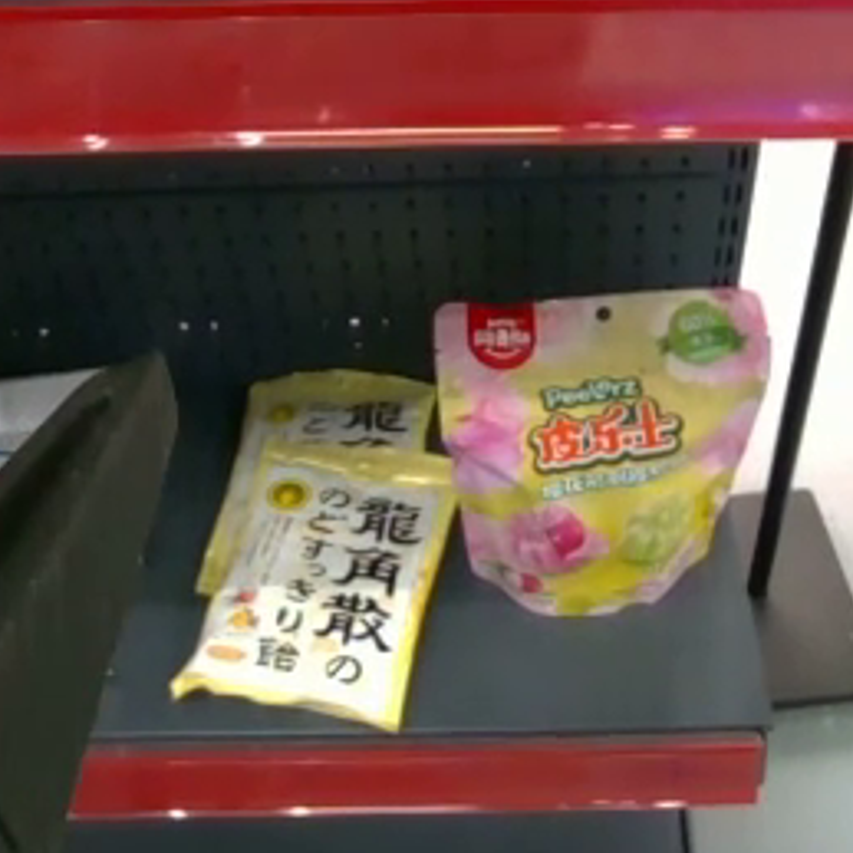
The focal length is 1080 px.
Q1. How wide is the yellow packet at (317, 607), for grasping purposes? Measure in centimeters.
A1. 12.0 centimeters.

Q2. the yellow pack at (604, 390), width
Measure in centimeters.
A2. 15.8 centimeters.

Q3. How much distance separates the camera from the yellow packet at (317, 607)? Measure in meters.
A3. 0.637 meters.

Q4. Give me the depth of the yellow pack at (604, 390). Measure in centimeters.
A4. 56.6 centimeters.

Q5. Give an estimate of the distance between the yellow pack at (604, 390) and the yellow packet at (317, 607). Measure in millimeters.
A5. 217 millimeters.

